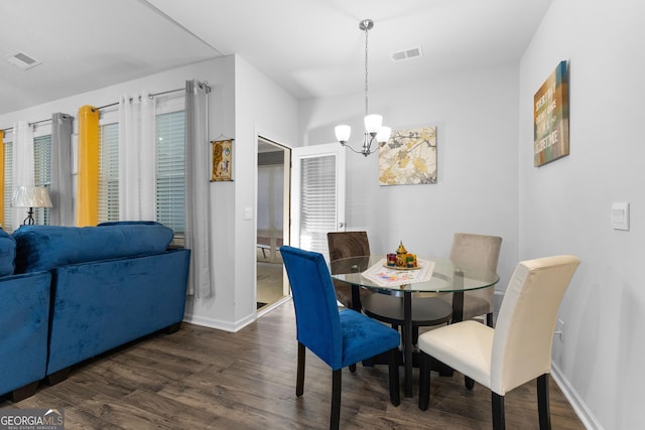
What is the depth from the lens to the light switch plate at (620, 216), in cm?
135.4
